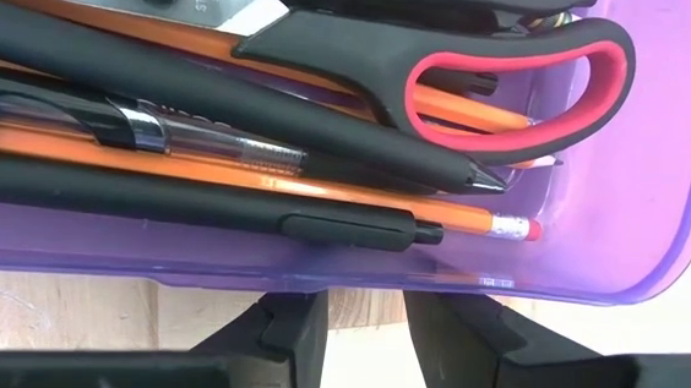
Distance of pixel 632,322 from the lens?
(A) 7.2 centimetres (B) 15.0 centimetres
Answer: B
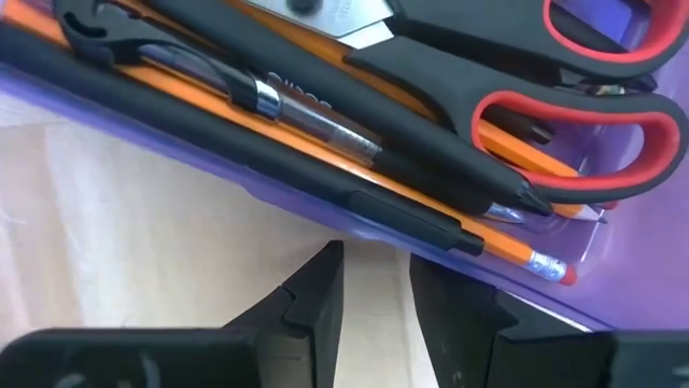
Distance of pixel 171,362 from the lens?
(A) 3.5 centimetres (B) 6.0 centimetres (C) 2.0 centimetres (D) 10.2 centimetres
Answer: A
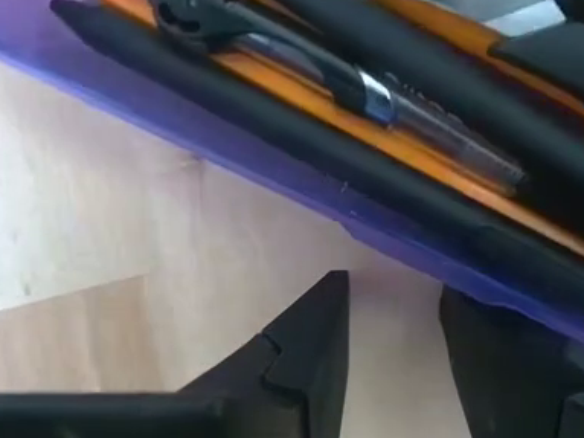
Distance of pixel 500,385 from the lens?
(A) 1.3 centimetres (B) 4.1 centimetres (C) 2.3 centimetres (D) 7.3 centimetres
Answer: D
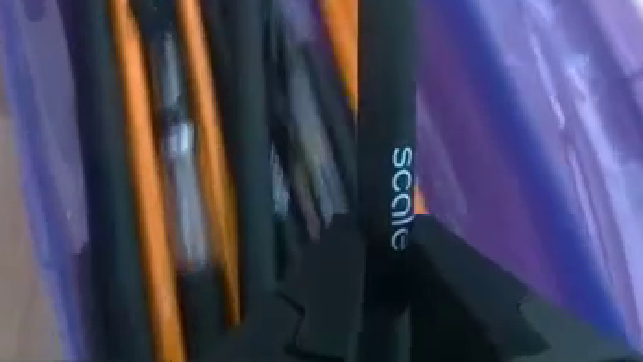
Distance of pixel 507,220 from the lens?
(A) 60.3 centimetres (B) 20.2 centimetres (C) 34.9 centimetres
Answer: B
